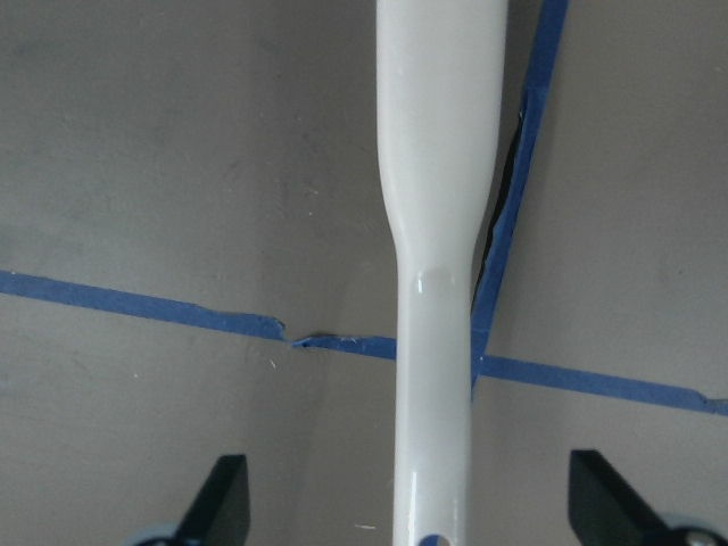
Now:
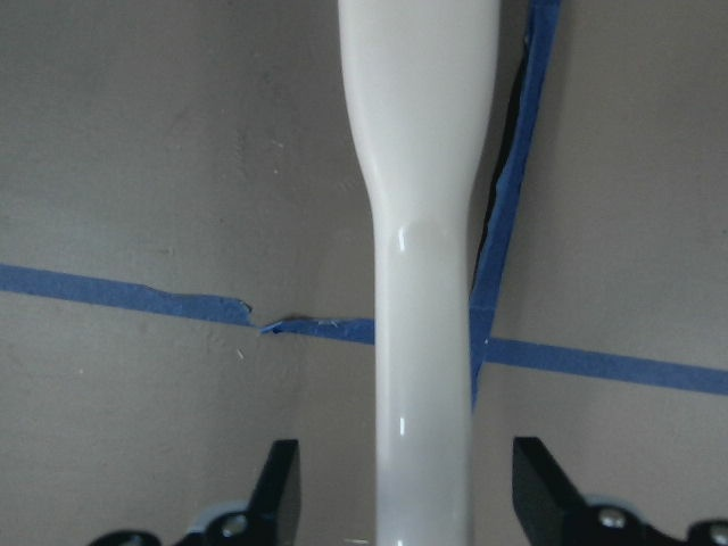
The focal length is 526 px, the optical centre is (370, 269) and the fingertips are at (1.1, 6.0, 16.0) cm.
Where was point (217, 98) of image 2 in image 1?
[265, 152]
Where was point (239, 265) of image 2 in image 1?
[276, 289]
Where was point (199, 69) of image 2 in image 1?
[251, 129]
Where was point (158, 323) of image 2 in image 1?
[205, 336]
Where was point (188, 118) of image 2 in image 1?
[239, 168]
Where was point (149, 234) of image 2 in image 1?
[201, 262]
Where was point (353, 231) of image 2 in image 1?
[372, 264]
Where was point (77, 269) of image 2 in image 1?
[138, 289]
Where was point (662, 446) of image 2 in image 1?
[627, 450]
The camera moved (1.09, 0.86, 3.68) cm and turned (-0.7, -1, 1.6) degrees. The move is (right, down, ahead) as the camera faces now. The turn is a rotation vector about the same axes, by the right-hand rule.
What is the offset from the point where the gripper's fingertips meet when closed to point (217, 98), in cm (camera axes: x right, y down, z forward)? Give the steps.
Match in image 1: (265, 152)
Lens distortion: small
Without the rotation = (265, 152) rotated by (0.7, 1, -1.6) degrees = (271, 148)
Parallax in x = 271 - 217 = 54 px
Pixels from centre = 271 - 370 = -99 px
Depth = (focal length × move right - pixels from centre × move ahead) / parallax = (526 × 1.09 - (-99) × 3.68) / 54 = (573.34 - (-364.32)) / 54 = 937.66 / 54 = 17.4 cm
Right of the camera = (x - centre x) × depth / focal length = (217 - 370) × 17.4 / 526 = -5.1 cm
Down from the camera = (y - centre y) × depth / focal length = (98 - 269) × 17.4 / 526 = -5.7 cm
From the fingertips = (right, down, depth) - fingertips = (-5.1, -5.7, 17.4) - (1.1, 6.0, 16.0) = (-6.2, -11.7, 1.4) cm
Between the fingers? no
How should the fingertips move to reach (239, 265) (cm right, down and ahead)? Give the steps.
Match in image 1: (276, 289)
Lens distortion: small
Without the rotation = (276, 289) rotated by (0.7, 1, -1.6) degrees = (286, 285)
Parallax in x = 286 - 239 = 47 px
Pixels from centre = 286 - 370 = -84 px
Depth = (focal length × move right - pixels from centre × move ahead) / parallax = (526 × 1.09 - (-84) × 3.68) / 47 = (573.34 - (-309.12)) / 47 = 882.46 / 47 = 18.8 cm
Right of the camera = (x - centre x) × depth / focal length = (239 - 370) × 18.8 / 526 = -4.7 cm
Down from the camera = (y - centre y) × depth / focal length = (265 - 269) × 18.8 / 526 = -0.1 cm
From the fingertips = (right, down, depth) - fingertips = (-4.7, -0.1, 18.8) - (1.1, 6.0, 16.0) = (-5.8, -6.1, 2.8) cm
Between the fingers? no
